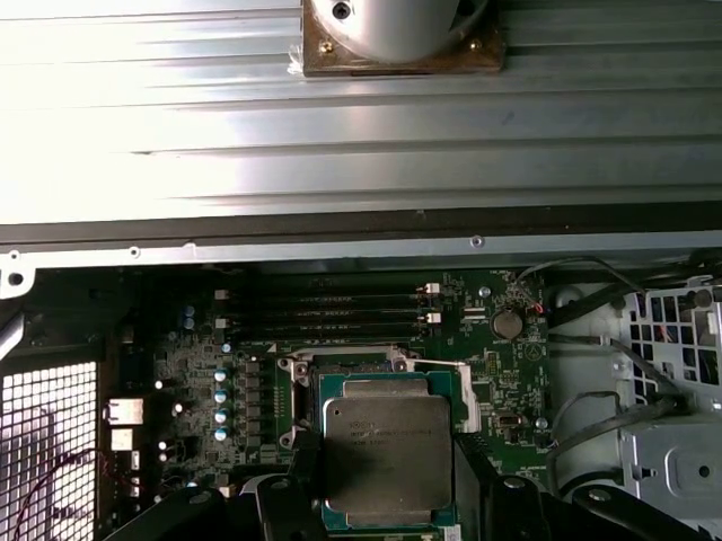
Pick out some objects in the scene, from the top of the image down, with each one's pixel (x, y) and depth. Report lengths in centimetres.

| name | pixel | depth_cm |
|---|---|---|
| brown metal mounting plate | [483, 51] | 34.0 |
| green computer motherboard | [253, 362] | 31.6 |

